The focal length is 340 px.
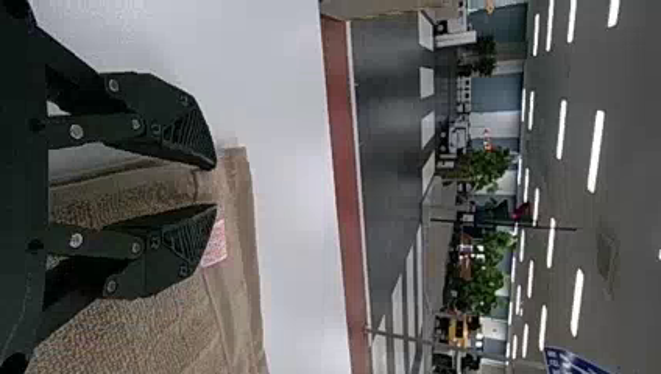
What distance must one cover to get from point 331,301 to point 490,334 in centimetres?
1563.8

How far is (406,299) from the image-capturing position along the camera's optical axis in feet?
17.02

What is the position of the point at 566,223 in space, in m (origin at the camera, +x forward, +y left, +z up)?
(6.565, -4.630, -0.747)

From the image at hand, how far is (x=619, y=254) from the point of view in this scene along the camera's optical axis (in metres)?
4.18

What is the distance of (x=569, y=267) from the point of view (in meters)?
6.21

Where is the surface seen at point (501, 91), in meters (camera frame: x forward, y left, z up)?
(13.610, -6.916, 3.834)

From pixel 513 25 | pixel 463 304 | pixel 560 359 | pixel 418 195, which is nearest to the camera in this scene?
pixel 560 359

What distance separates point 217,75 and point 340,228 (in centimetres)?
253.0

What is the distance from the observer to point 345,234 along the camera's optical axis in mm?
2856

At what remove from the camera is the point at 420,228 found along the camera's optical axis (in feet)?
20.69

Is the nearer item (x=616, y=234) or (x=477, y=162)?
(x=616, y=234)

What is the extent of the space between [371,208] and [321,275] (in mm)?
3154

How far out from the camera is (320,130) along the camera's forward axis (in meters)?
0.40

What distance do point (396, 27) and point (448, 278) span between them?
841.0cm

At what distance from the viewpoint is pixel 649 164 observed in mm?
3568

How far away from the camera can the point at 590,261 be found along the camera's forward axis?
519.6 cm

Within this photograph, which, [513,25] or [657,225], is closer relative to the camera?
[657,225]

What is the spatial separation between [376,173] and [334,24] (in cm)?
166.4

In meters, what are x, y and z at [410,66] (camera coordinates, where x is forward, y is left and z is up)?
(5.256, -1.250, 1.865)

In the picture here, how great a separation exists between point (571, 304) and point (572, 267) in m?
0.67

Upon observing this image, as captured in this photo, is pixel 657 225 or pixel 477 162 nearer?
pixel 657 225

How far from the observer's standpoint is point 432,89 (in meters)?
7.30

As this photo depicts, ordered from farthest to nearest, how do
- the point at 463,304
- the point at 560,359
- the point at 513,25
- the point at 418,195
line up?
the point at 513,25 > the point at 463,304 > the point at 418,195 > the point at 560,359
